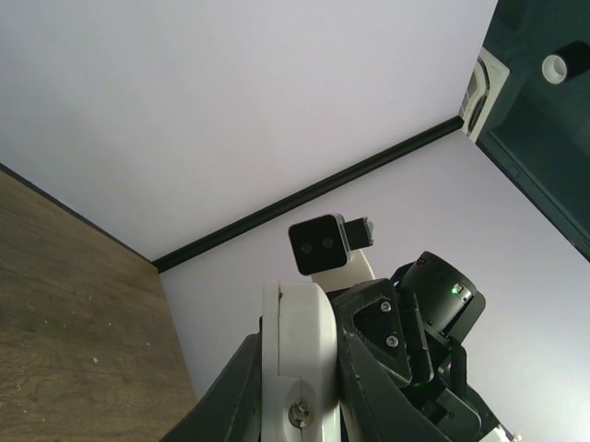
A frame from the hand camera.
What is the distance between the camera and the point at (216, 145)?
0.722 m
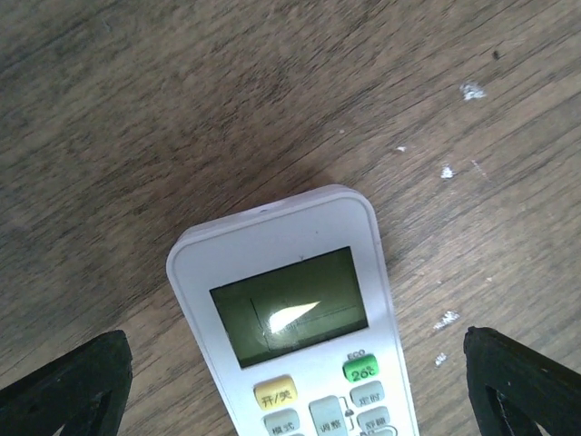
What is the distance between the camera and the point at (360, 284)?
0.096 m
